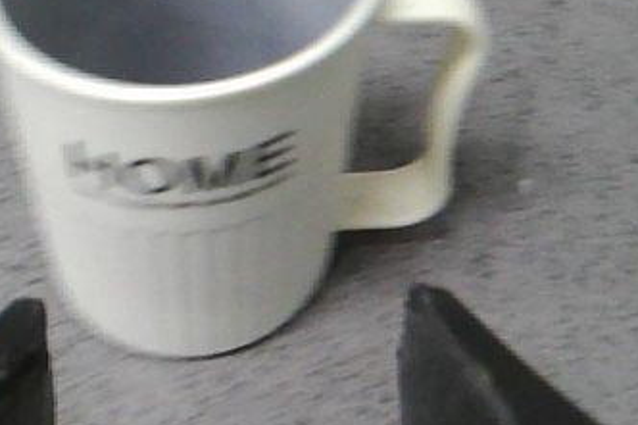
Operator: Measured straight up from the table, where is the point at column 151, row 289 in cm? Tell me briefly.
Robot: It's 3.1 cm up.
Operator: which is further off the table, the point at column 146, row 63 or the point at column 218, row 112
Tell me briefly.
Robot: It's the point at column 218, row 112.
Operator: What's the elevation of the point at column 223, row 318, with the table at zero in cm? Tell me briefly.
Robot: It's 1.6 cm up.
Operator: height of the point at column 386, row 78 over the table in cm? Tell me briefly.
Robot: It's 0.0 cm up.
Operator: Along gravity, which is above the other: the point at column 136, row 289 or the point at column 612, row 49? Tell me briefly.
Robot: It's the point at column 136, row 289.
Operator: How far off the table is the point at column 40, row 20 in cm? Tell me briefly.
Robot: It's 7.7 cm up.
